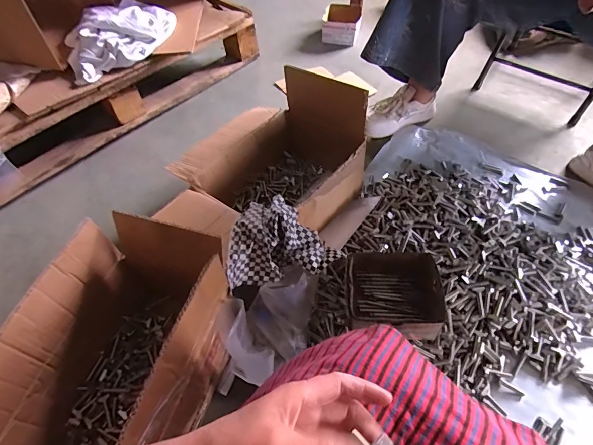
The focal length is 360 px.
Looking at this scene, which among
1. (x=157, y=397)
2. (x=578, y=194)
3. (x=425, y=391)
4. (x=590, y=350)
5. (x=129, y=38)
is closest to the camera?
(x=425, y=391)

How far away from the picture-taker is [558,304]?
72.5 centimetres

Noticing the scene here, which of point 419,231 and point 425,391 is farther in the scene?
point 419,231

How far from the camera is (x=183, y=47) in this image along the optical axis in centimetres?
114.6

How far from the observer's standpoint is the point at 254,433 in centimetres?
23.3

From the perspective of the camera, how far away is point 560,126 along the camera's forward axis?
110.1 centimetres

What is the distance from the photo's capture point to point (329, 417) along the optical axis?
0.917 ft

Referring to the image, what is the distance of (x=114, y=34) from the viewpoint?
41.65 inches

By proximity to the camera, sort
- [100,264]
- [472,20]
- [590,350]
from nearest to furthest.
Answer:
[100,264] → [590,350] → [472,20]

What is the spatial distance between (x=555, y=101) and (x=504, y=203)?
0.549 metres

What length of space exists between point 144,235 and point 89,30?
783 millimetres

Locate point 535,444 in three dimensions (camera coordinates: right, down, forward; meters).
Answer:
(0.215, 0.200, 0.323)

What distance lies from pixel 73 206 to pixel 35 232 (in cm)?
11.3

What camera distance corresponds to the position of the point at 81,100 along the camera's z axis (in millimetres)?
1009

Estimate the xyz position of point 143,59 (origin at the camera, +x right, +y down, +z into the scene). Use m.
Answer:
(-0.458, -0.488, 1.070)

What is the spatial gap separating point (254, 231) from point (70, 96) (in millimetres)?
745

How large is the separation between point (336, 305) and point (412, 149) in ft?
1.937

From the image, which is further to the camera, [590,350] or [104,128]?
[104,128]

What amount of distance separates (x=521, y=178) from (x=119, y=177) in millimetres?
1159

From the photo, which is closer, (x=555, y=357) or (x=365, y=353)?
(x=365, y=353)

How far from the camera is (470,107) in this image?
3.834 feet

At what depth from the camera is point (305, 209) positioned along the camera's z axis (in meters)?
0.722

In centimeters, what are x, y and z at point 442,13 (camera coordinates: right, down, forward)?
(32.7, -46.7, 80.2)
